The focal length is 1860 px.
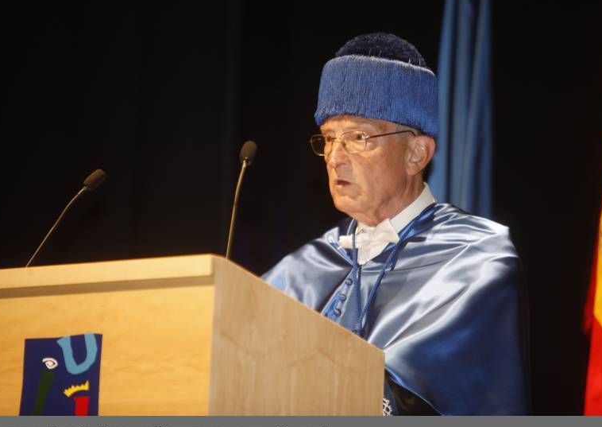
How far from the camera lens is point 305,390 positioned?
4.38 m

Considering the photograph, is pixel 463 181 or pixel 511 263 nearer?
pixel 511 263

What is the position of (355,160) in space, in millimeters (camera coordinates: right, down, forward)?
(208, -203, 7105)

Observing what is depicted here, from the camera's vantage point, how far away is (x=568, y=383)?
25.8 ft

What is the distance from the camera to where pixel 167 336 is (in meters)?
3.91

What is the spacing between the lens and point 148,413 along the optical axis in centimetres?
391

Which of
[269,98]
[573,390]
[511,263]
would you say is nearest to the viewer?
[511,263]

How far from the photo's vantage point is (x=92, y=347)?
13.5 feet

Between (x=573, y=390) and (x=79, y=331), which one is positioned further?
(x=573, y=390)

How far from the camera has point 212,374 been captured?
3.71 metres

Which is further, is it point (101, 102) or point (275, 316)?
point (101, 102)

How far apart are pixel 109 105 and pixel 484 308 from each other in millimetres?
3602

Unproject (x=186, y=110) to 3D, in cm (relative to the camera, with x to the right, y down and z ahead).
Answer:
(-58, -52, 946)

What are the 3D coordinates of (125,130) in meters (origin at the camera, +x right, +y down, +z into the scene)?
(-0.88, -0.41, 9.32)

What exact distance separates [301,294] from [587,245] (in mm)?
1314

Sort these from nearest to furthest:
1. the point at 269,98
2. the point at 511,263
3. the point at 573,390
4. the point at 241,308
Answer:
the point at 241,308 < the point at 511,263 < the point at 573,390 < the point at 269,98

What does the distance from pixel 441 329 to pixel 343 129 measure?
1.35 metres

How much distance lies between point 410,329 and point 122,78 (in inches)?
142

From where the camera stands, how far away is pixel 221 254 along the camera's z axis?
9.02m

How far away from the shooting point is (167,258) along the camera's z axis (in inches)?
152

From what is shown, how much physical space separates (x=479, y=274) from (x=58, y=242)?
3689 mm

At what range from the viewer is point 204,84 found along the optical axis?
944cm

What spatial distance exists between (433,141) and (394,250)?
613 mm
